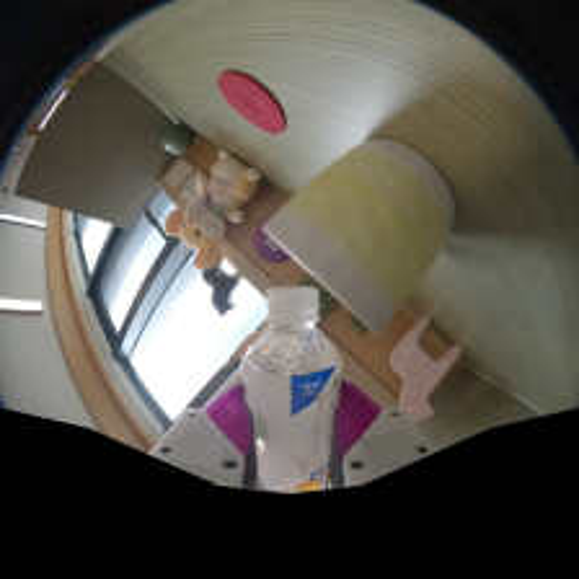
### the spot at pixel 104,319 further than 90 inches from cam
No.

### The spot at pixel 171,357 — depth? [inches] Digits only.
51.6

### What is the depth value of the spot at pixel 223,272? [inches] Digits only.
24.3

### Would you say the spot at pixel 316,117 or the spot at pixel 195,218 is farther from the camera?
spot at pixel 195,218

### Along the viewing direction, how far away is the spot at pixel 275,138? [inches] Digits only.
8.2

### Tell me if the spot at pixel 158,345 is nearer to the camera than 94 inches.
Yes.

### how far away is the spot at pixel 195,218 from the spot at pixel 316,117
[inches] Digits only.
15.7

